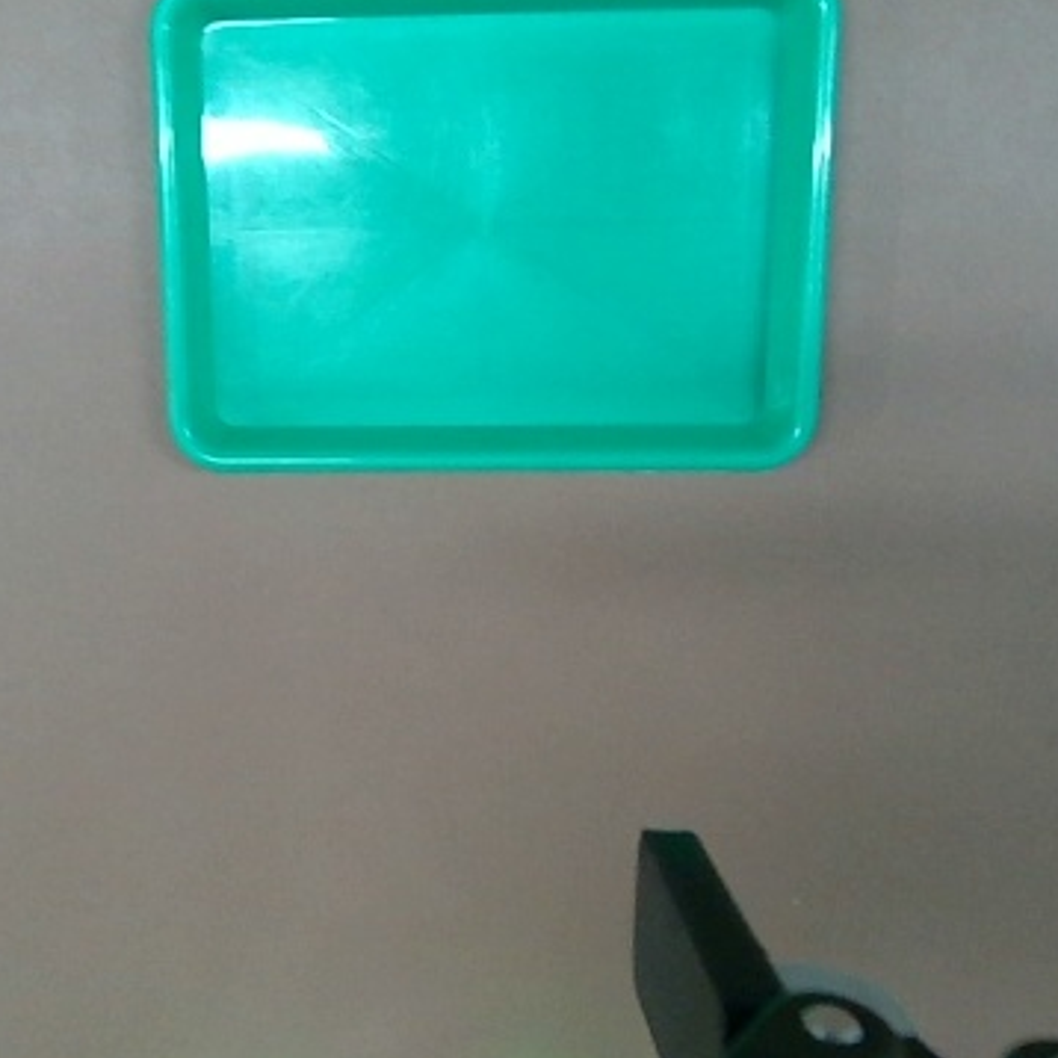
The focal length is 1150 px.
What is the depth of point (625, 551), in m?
0.635
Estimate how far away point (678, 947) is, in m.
0.131
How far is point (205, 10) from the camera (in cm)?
58.1
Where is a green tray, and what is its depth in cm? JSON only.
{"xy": [497, 214], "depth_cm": 60.2}
